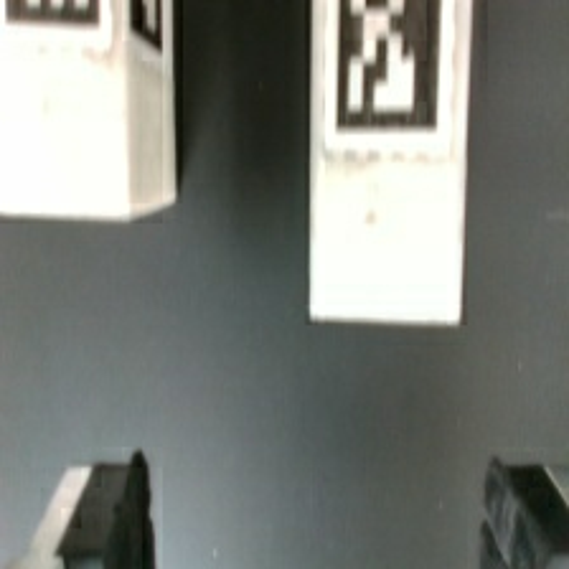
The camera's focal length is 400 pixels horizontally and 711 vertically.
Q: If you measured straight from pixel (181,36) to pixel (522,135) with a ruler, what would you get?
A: Approximately 0.094 m
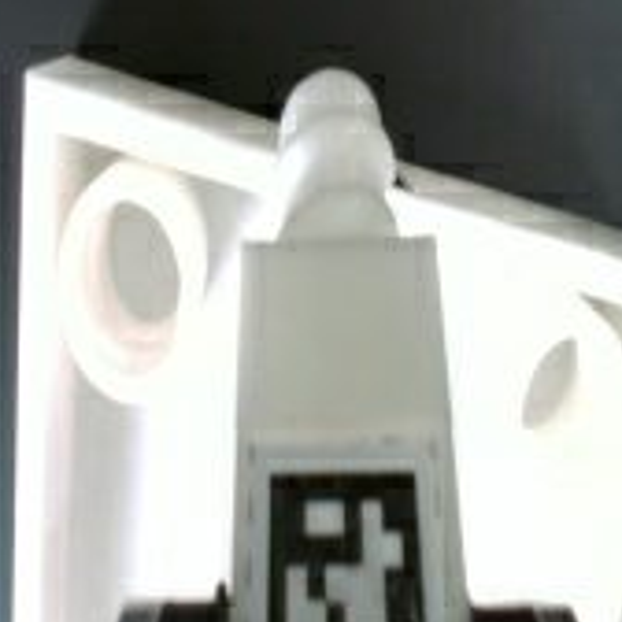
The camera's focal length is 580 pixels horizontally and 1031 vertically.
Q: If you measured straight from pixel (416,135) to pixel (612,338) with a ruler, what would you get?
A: Approximately 0.062 m
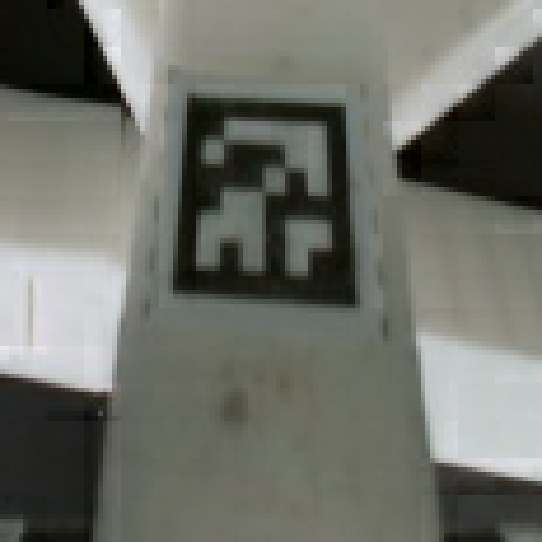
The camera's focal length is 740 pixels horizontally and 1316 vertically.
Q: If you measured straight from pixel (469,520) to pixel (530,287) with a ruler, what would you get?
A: Approximately 0.068 m
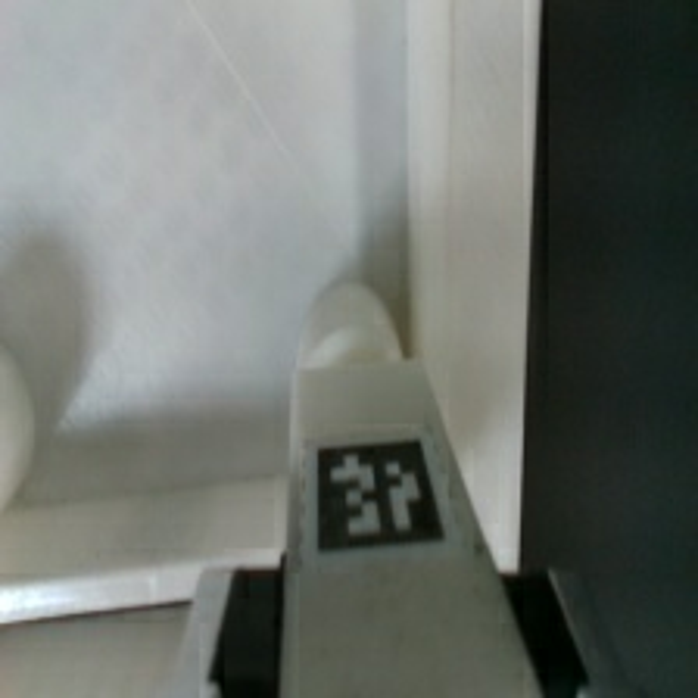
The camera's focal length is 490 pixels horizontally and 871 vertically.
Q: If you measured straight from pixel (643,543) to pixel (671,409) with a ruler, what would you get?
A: Approximately 0.029 m
